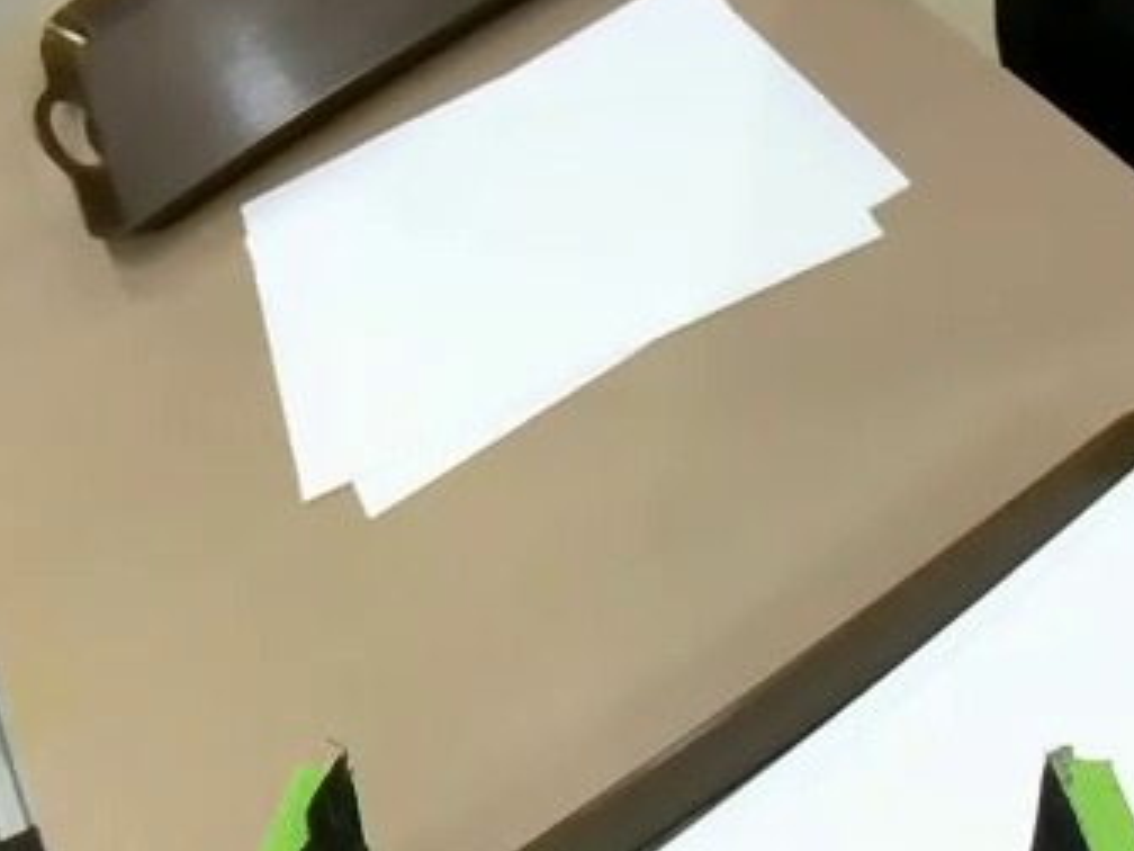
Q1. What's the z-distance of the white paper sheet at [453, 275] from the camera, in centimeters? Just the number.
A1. 59.9

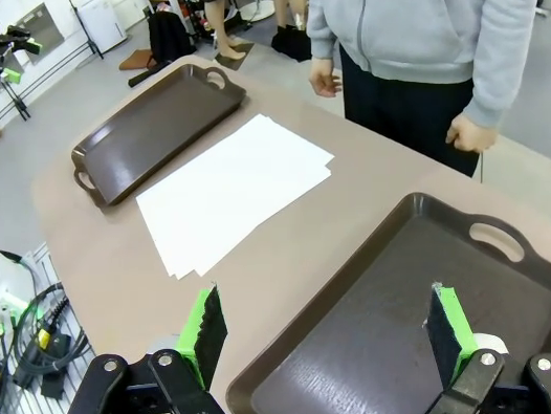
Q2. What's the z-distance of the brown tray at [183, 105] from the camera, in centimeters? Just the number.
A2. 83.5

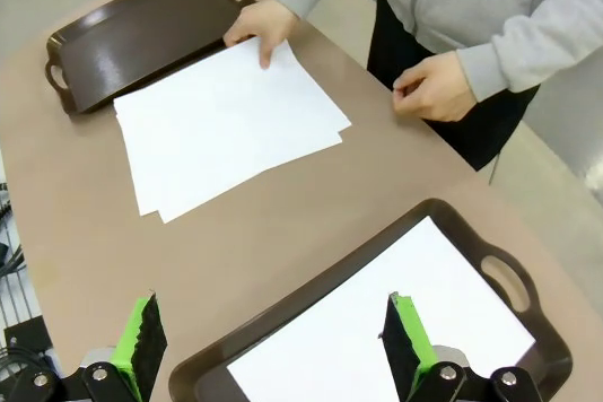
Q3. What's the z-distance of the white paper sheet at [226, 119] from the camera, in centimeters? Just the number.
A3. 60.1

